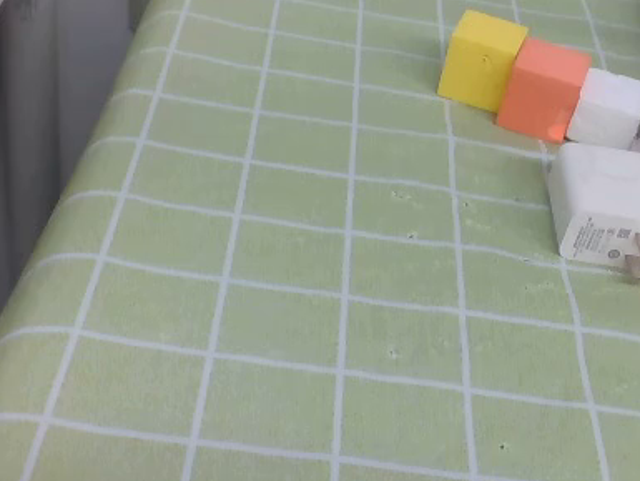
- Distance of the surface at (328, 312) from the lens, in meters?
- 0.388 meters
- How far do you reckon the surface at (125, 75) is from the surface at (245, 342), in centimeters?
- 18.9 centimeters
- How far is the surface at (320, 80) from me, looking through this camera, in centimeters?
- 52.1 centimeters
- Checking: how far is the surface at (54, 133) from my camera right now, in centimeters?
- 91.4 centimeters
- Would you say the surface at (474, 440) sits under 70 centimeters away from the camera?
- yes
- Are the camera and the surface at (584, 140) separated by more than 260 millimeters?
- yes
